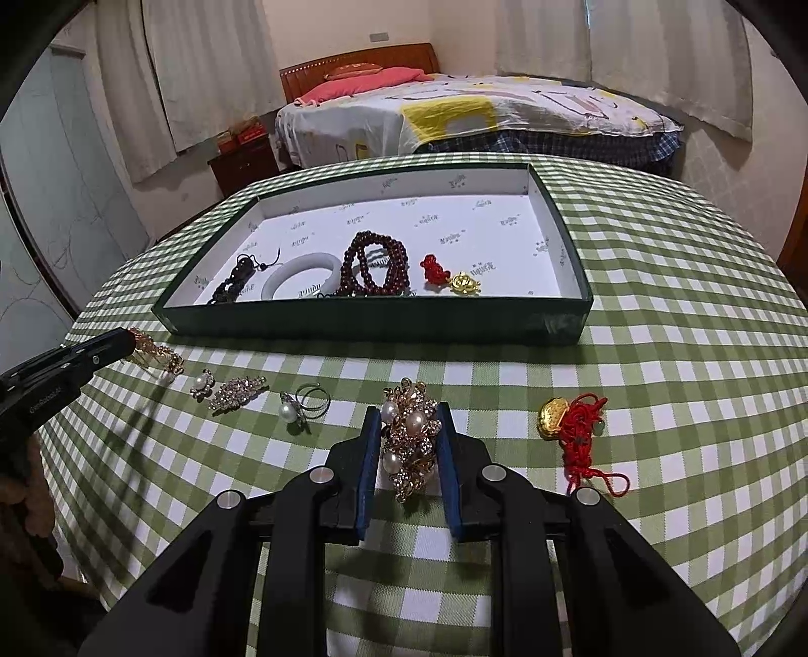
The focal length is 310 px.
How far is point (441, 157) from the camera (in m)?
0.46
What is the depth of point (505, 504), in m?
0.06
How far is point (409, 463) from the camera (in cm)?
10.9
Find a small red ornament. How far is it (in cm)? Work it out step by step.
Location: (436, 274)
Opposite edges: (423, 260), (445, 283)
Size in the image = √((445 − 423)² + (283 − 260)²) = 32 px
True size ≈ 2.1 cm
Depth = focal length × true size / size in the image = 310 × 2.1 / 32 = 20.3 cm
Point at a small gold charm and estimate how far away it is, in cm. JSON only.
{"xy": [551, 414], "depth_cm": 13.1}
